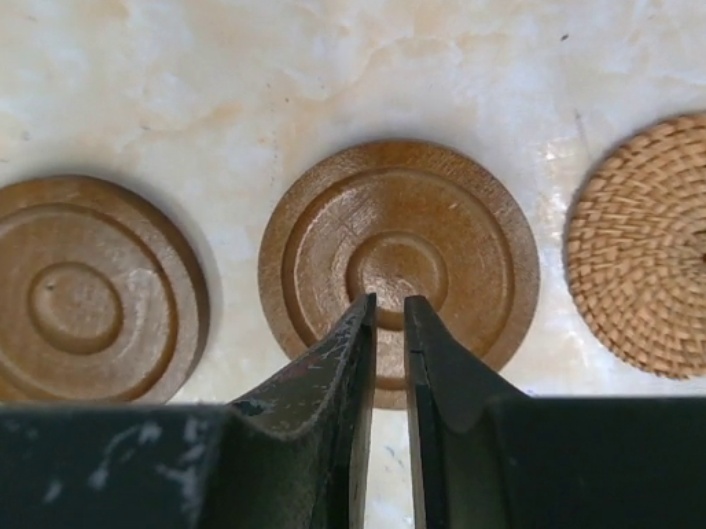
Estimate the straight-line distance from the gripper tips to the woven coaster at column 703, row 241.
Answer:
13.5 cm
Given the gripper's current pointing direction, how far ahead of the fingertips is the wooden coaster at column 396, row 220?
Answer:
5.4 cm
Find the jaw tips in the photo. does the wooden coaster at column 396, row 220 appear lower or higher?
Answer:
Higher
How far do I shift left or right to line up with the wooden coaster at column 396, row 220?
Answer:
Right 0.1 cm
